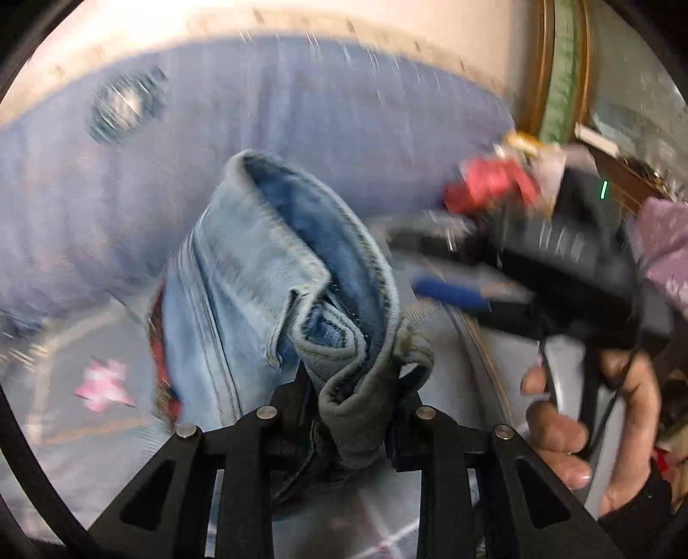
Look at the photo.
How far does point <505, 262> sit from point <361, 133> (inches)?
19.5 in
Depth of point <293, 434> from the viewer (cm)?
6.9 cm
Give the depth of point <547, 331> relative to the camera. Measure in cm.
13.7 cm
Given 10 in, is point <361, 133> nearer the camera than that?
no
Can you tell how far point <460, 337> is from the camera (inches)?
11.6 in
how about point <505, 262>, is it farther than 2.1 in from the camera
yes
